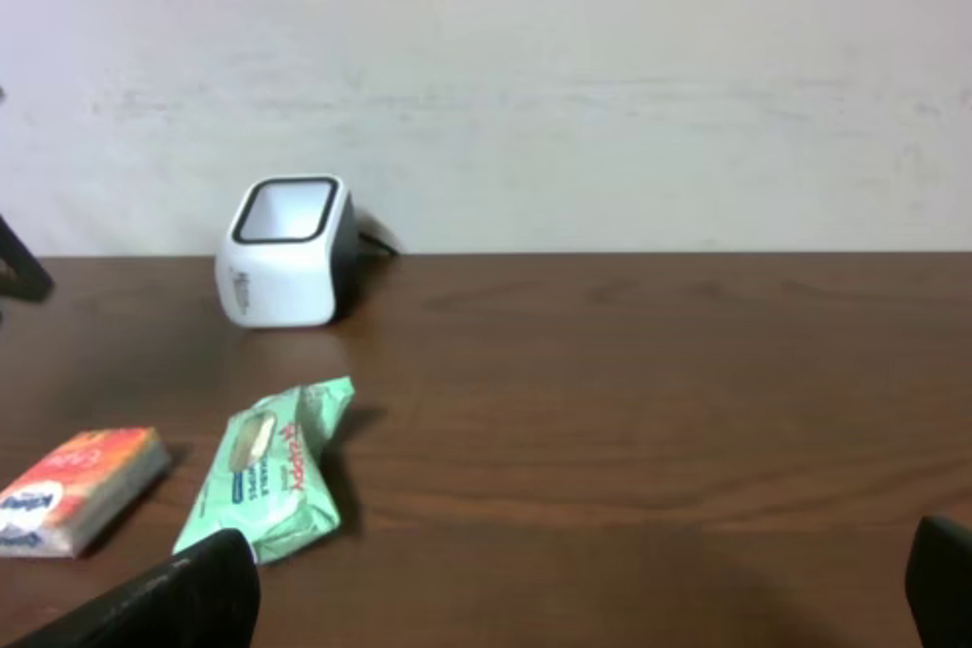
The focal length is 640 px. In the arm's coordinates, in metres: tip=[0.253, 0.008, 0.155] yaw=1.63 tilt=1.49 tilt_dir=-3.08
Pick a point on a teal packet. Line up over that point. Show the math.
Teal packet: pixel (264, 499)
Going straight down, the gripper lands: below the image
Gap right in the image ≈ -0.146 m
Gap up in the image ≈ 0.154 m
Image right, in the arm's axes = (cos(yaw), sin(yaw)) = (cos(1.63), sin(1.63)) = (-0.059, 0.998)
Image up, in the arm's axes = (-sin(yaw), cos(yaw)) = (-0.998, -0.059)
Move = gap right × image right + gap up × image up = -0.146 × (-0.059, 0.998) + 0.154 × (-0.998, -0.059) = (-0.145, -0.155) m
Target = tip + move = (0.253, 0.008) + (-0.145, -0.155) = (0.108, -0.147) m
Distance to move = √((-0.145)² + (-0.155)²) = 0.212 m
Lined up to begin with (within 0.02 m)? 0.212 ≥ 0.02, so no
